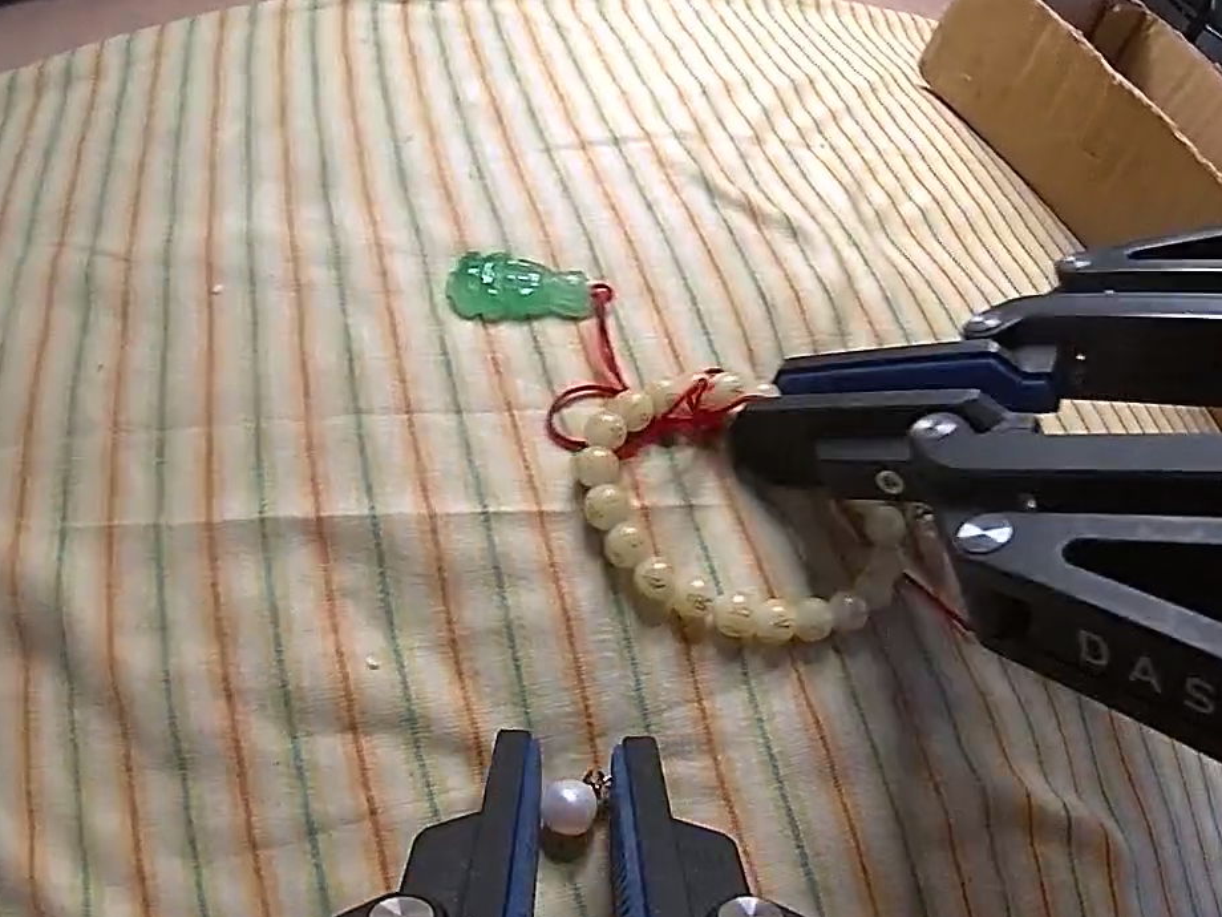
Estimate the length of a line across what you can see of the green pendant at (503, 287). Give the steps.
Real size ~ 3.0 cm
Edge pixels: (446, 287), (589, 287)
Apparent size = 589 - 446 = 143 px
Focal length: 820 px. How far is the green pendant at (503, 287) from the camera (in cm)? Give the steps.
Distance = focal length * real size / apparent size = 820 * 3.0 / 143 = 17.2 cm
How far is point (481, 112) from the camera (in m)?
0.19
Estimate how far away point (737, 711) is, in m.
0.13
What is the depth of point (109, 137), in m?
0.17
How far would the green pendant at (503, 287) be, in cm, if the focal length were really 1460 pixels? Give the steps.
Distance = focal length * real size / apparent size = 1460 * 3.0 / 143 = 30.6 cm
